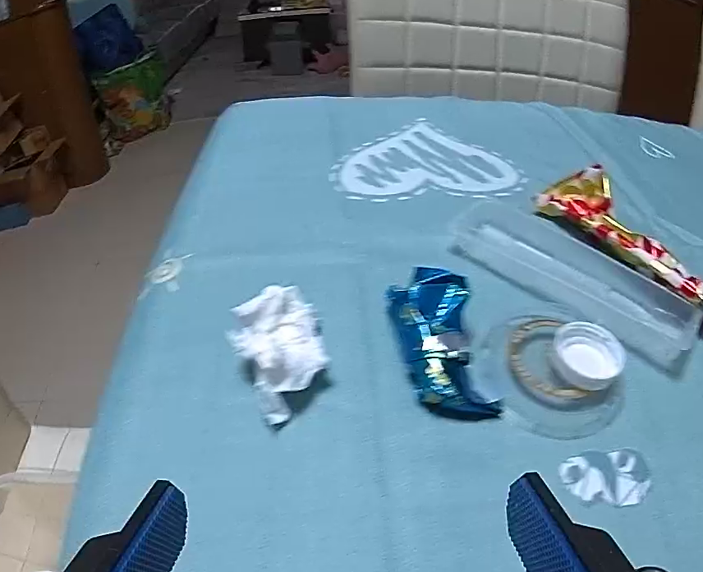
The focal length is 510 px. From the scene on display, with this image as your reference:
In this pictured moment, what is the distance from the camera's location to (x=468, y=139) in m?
0.48

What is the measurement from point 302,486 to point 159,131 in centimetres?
257.6

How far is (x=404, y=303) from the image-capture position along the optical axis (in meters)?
0.27

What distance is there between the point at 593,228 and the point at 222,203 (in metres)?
0.28

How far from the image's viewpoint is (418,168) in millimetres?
429

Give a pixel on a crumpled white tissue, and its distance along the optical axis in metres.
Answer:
(279, 348), 0.239 metres

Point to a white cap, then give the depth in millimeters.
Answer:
(569, 362), 243 millimeters

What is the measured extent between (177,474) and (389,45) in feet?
1.91

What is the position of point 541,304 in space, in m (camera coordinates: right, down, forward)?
(0.119, 0.010, 0.301)

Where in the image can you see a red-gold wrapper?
(651, 247)

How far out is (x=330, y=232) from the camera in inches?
14.13

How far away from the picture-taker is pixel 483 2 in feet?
1.92

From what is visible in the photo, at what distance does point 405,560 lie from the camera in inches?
7.38

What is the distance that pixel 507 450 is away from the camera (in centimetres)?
22.6

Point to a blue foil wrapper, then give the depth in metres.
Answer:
[435, 343], 0.244 metres

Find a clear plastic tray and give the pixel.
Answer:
(577, 276)

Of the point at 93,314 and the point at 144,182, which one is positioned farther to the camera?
the point at 144,182

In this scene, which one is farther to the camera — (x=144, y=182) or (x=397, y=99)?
(x=144, y=182)

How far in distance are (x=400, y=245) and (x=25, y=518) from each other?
1.398 feet

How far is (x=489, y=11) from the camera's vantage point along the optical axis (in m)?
0.59

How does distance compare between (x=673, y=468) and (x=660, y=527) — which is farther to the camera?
(x=673, y=468)

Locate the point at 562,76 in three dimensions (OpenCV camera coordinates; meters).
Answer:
(0.298, -0.307, 0.633)
